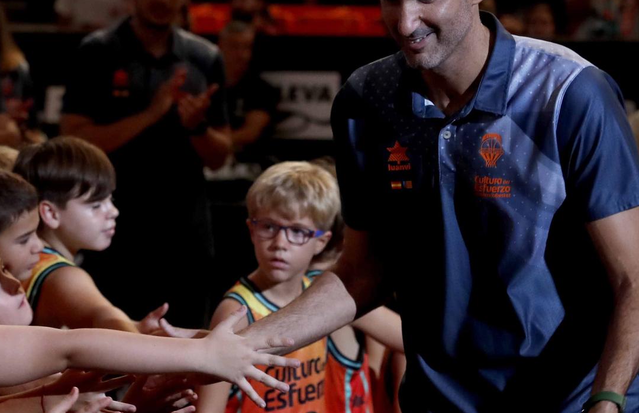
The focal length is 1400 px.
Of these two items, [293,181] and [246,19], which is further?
[246,19]

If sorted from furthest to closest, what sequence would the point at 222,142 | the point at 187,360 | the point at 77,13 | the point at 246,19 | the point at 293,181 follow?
the point at 77,13
the point at 246,19
the point at 222,142
the point at 293,181
the point at 187,360

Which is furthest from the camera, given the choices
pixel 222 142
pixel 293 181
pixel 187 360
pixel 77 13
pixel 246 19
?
pixel 77 13

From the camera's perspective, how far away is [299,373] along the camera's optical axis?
14.2 feet

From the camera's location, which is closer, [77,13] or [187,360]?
[187,360]

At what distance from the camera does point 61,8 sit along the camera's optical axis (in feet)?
38.4

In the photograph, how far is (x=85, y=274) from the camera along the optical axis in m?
4.23

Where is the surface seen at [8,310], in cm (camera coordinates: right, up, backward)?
(-81, -27, -369)

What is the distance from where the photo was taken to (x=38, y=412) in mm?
3102

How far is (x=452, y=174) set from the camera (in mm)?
2982

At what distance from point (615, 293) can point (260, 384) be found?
72.7 inches

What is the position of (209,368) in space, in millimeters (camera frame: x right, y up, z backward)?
(-227, -334, -2903)

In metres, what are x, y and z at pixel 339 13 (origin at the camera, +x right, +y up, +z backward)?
(0.17, 1.60, -11.67)

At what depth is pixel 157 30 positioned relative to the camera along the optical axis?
639 centimetres

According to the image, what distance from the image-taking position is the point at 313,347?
4350mm

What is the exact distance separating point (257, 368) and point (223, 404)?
1045 millimetres

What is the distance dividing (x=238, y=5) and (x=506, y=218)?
7298 mm

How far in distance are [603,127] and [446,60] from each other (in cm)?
36

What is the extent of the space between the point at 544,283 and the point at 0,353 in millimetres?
1119

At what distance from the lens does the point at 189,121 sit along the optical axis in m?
6.10

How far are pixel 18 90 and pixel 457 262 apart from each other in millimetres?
4540

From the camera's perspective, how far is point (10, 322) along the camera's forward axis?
146 inches

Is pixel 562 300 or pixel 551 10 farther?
pixel 551 10
